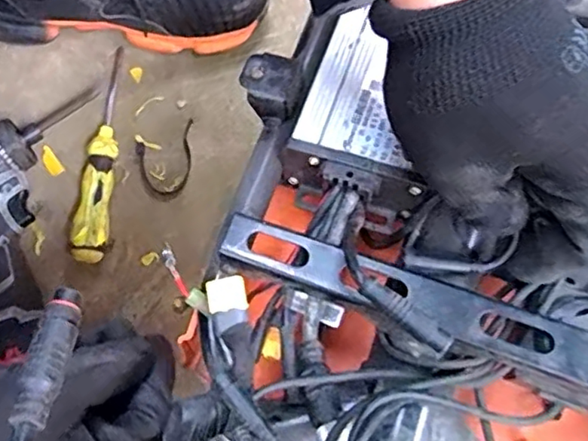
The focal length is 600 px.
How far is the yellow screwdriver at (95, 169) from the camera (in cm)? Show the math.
Edges: (117, 48), (94, 263)
Real size parallel to the image plane: about 19.5 cm
Size in the image = sqrt((117 - 94)^2 + (263 - 48)^2) = 216 px
Depth = focal length * real size / size in the image = 600 * 19.5 / 216 = 54.2 cm
